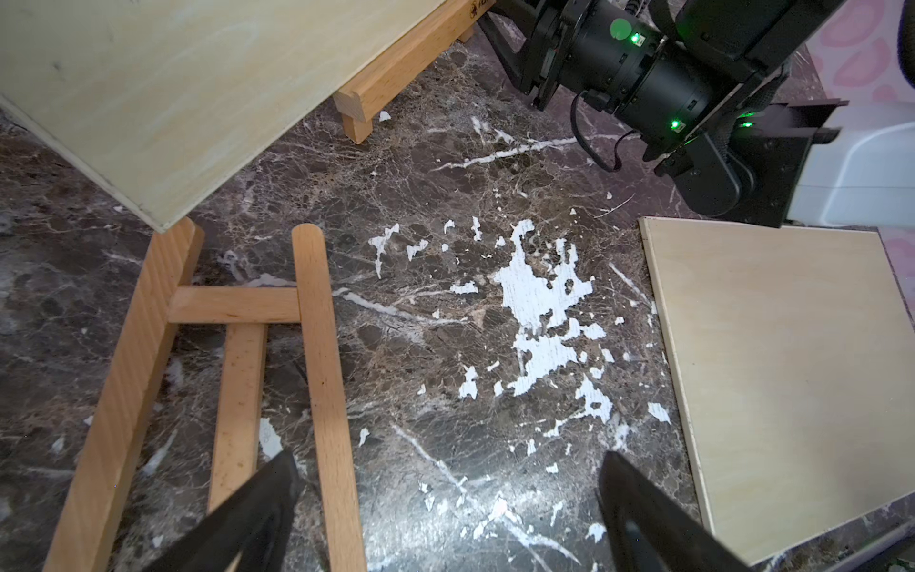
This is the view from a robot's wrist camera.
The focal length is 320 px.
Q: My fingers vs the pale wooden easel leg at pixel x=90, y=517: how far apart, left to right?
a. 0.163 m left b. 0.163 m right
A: a
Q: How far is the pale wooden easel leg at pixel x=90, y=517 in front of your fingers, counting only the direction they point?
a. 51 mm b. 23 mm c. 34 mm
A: b
